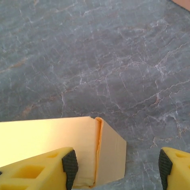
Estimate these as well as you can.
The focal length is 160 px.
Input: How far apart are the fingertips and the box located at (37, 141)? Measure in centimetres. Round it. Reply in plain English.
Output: The gap from the gripper tips to the box located at (37, 141) is around 6 cm.
